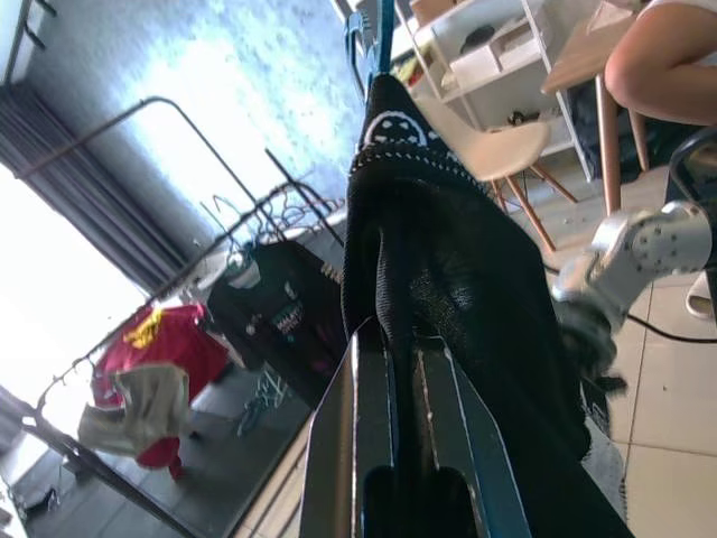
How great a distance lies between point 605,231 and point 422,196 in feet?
1.184

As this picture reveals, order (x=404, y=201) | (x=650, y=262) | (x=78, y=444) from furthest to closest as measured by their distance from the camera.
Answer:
(x=78, y=444), (x=650, y=262), (x=404, y=201)

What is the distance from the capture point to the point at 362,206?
0.114 meters

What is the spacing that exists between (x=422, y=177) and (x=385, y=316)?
4.3 cm

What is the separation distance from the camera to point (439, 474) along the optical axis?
0.065 metres

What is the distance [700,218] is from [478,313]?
1.197ft

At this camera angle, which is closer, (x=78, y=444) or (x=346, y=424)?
(x=346, y=424)

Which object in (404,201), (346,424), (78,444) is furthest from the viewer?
(78,444)

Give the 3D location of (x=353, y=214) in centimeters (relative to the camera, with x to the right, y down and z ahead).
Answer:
(-0.2, -1.3, 11.5)

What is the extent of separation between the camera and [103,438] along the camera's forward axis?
1.049m

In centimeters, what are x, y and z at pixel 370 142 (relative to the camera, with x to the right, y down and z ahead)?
(0.2, -3.2, 11.9)

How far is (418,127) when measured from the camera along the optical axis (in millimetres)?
126

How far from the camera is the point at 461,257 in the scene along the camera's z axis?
0.125 m

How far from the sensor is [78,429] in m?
1.035

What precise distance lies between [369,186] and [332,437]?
0.064 meters

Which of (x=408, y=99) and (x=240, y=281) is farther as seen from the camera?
(x=240, y=281)

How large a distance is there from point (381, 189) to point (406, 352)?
1.80 inches

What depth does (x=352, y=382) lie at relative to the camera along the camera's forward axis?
0.079 meters

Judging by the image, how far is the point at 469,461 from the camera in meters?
0.064

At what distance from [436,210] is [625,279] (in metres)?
0.336

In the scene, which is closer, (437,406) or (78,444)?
(437,406)

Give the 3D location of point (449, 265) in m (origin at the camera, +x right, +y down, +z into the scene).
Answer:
(0.023, -0.001, 0.123)

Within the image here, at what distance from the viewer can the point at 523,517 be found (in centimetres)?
6.4
